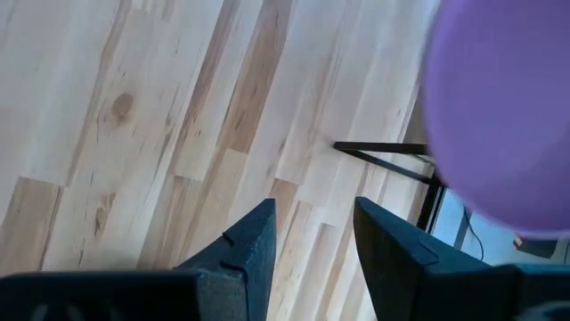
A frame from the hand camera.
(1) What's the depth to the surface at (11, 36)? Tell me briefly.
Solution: It's 27.9cm away.
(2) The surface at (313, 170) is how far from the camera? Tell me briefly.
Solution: About 41.5cm from the camera.
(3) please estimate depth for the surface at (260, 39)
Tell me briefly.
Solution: Maybe 36.8cm.
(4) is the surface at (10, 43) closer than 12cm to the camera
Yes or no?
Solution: No
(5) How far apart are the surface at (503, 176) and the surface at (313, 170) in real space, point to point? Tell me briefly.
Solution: Around 24.7cm, point to point.
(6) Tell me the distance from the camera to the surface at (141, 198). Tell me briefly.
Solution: Close to 33.6cm.
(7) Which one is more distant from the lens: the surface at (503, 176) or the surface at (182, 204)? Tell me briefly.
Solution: The surface at (182, 204) is the farther one.
